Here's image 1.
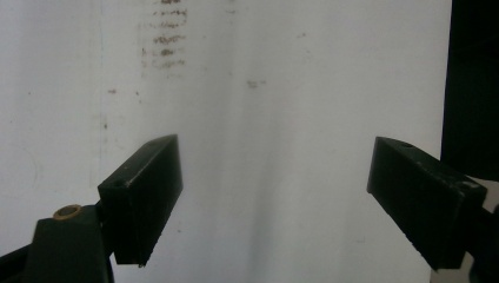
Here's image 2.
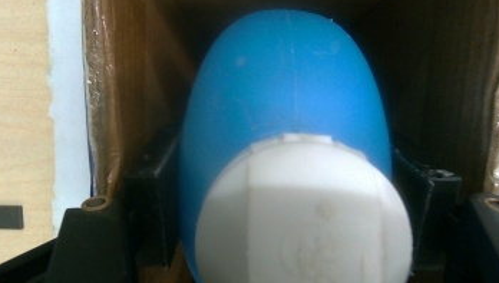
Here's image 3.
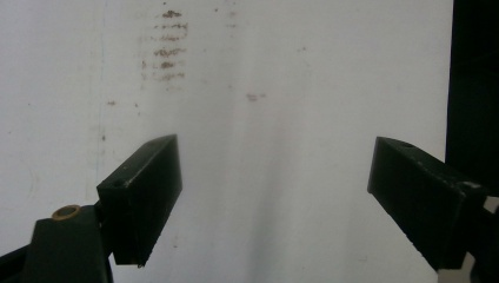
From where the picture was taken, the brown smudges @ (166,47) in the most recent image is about 22.5 centimetres away.
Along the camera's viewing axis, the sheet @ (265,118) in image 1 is 22.2 centimetres out.
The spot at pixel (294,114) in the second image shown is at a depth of 6.7 centimetres.
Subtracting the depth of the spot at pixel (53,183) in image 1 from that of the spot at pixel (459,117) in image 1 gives 10.7 centimetres.
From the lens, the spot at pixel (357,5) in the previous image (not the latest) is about 12.2 centimetres away.
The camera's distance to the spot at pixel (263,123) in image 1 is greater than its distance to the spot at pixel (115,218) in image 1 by 15.4 centimetres.
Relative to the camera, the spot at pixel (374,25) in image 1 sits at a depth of 21.5 centimetres.
